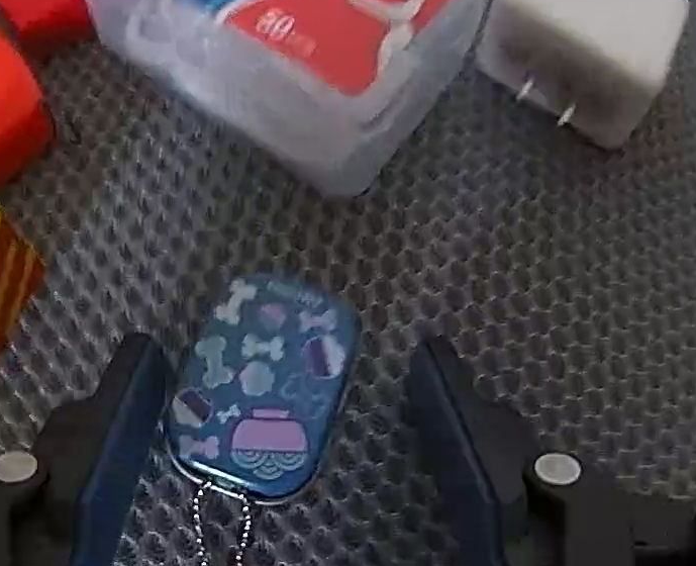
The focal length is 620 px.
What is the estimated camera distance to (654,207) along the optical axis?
16.2 centimetres

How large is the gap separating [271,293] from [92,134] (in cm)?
7.2

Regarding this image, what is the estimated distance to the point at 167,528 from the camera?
0.119 m

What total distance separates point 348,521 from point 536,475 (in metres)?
0.056

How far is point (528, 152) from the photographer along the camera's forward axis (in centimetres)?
16.2

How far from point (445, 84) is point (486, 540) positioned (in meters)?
0.116

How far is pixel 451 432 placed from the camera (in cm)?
9.6

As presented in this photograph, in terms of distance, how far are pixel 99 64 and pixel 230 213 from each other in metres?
0.061

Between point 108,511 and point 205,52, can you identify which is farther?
point 205,52

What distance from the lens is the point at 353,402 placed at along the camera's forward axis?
0.134 m

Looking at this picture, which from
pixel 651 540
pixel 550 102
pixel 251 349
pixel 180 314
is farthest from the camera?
pixel 550 102

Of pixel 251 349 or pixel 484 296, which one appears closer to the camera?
pixel 251 349

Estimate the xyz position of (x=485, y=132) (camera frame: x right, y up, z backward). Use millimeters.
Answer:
(38, 40, -162)

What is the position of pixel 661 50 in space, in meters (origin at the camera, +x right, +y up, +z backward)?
(0.087, 0.059, -0.145)

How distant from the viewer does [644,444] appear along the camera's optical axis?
0.453 ft

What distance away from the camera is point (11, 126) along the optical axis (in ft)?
0.424

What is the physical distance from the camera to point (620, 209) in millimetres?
160
